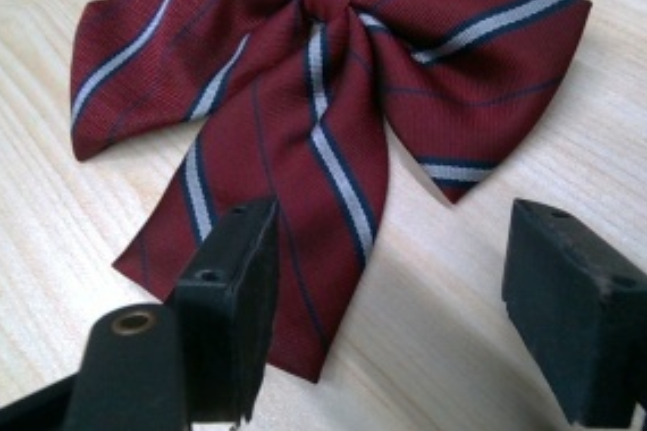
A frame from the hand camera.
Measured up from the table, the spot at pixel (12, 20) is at 0.0 cm.
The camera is 12.0 cm above the table.
